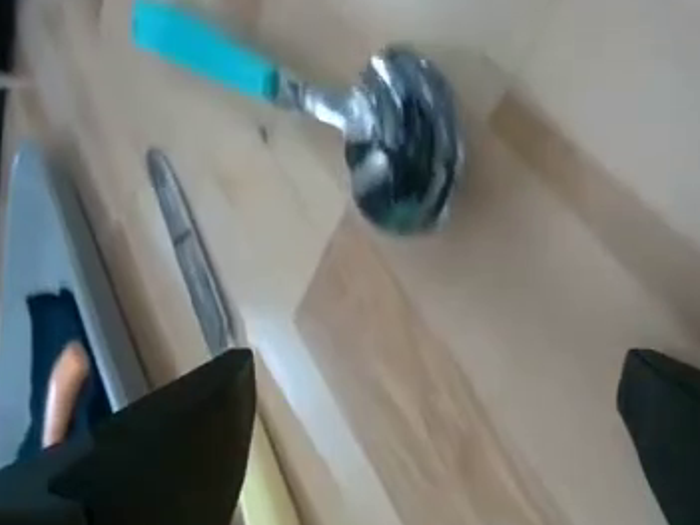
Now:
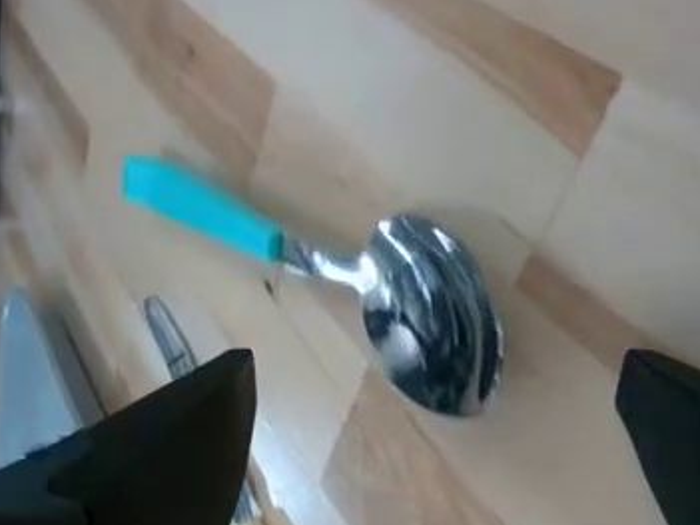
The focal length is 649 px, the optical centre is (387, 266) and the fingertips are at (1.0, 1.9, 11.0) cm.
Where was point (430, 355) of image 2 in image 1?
[394, 175]
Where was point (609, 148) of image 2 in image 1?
out of view
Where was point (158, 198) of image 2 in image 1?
[166, 43]
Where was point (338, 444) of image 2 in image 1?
[311, 282]
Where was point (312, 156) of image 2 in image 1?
out of view
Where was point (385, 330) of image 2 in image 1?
[362, 159]
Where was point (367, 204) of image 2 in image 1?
[361, 42]
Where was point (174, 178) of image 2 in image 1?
[182, 22]
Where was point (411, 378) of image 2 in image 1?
[378, 192]
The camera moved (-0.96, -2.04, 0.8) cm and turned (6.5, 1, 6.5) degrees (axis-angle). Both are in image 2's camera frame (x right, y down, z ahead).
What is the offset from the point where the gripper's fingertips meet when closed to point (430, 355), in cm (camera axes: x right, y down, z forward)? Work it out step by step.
Same point in image 1: (394, 175)
Lens distortion: small
Without the rotation = (394, 175) rotated by (-6.5, -1, -6.5) degrees = (377, 249)
Disparity in y = 249 - 355 = -106 px
Pixels from centre = 249 - 266 = -17 px
Depth = (focal length * move down - pixels from centre * move ahead) / disparity = (649 * (-2.04) - (-17) * 0.8) / (-106) = (-1323.96 - (-13.6)) / (-106) = -1310.36 / (-106) = 12.4 cm
Right of the camera = (x - centre x) * depth / focal length = (430 - 387) * 12.4 / 649 = 0.8 cm
Down from the camera = (y - centre y) * depth / focal length = (355 - 266) * 12.4 / 649 = 1.7 cm
Offset = (right, down, depth) - fingertips = (0.8, 1.7, 12.4) - (1.0, 1.9, 11.0) = (-0.2, -0.2, 1.4) cm
Between the fingers? maybe
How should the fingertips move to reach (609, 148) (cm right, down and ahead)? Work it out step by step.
Same point in image 1: out of view, so can't triangulate
Depth ≈ 11.0 cm
Right of the camera = (x - centre x) * depth / focal length = (609 - 387) * 11.0 / 649 = 3.8 cm
Down from the camera = (y - centre y) * depth / focal length = (148 - 266) * 11.0 / 649 = -2.0 cm
Offset = (right, down, depth) - fingertips = (3.8, -2.0, 11.0) - (1.0, 1.9, 11.0) = (2.8, -3.9, 0.0) cm
Between the fingers? no
